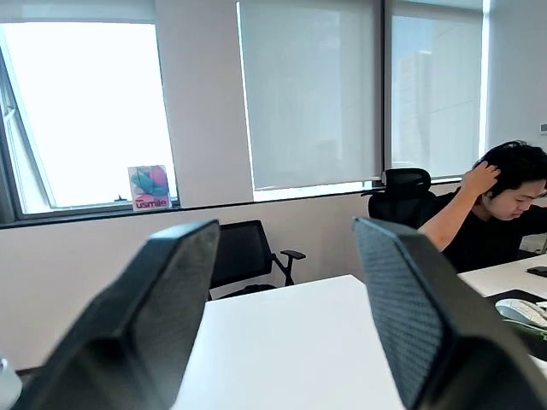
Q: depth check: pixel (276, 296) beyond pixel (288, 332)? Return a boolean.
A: True
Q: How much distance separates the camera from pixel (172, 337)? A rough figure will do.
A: 3 in
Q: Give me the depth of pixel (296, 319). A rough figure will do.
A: 28 in
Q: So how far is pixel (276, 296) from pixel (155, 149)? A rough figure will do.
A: 52 in
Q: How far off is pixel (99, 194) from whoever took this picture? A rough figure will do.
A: 64 in
